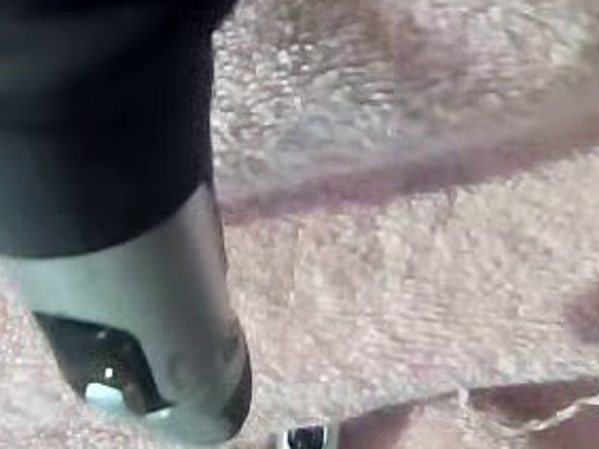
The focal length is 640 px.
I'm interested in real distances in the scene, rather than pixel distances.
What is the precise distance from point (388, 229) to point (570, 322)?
4.5cm

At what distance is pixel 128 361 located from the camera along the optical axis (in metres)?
0.074

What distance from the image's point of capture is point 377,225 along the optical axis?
0.135 meters

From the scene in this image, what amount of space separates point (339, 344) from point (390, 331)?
0.036 feet

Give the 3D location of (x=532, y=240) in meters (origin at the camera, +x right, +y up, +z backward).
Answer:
(0.048, -0.003, -0.138)

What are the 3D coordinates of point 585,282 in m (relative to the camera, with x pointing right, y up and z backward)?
(0.059, -0.011, -0.142)

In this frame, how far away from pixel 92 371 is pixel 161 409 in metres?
0.011

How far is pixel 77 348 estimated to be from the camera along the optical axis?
0.072 m

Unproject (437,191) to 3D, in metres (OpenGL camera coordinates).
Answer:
(0.028, 0.007, -0.135)

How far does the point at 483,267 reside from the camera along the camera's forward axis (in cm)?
13.9

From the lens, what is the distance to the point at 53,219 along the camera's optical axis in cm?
6.6

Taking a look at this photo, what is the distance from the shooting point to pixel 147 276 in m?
0.071

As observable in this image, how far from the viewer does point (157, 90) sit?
6.3 centimetres

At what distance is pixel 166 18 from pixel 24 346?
0.100 m

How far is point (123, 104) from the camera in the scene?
6.2cm

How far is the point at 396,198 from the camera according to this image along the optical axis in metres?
0.134
